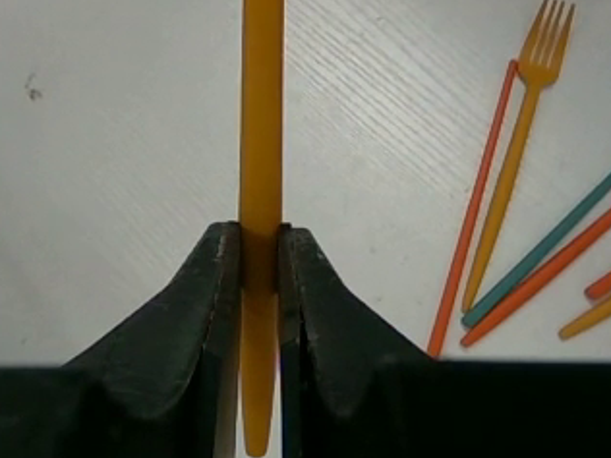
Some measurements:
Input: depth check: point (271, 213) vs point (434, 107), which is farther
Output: point (434, 107)
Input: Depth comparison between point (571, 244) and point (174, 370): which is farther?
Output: point (571, 244)
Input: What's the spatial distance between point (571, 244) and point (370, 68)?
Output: 0.142m
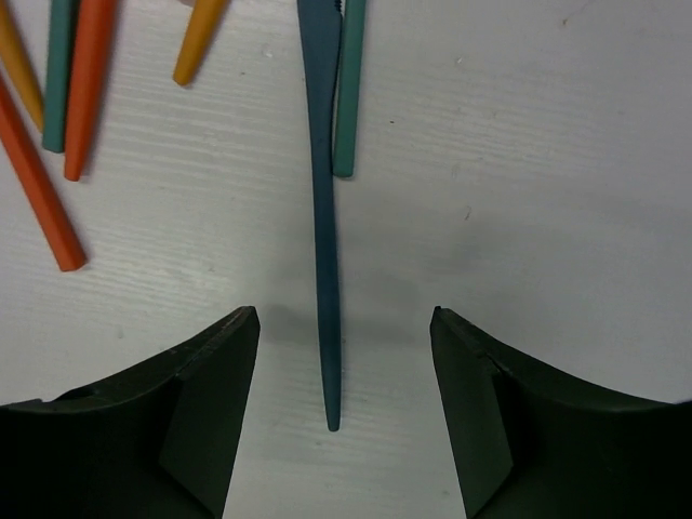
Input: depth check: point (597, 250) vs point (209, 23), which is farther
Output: point (597, 250)
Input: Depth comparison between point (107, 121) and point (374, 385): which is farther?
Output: point (374, 385)
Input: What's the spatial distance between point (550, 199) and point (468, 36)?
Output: 0.062m
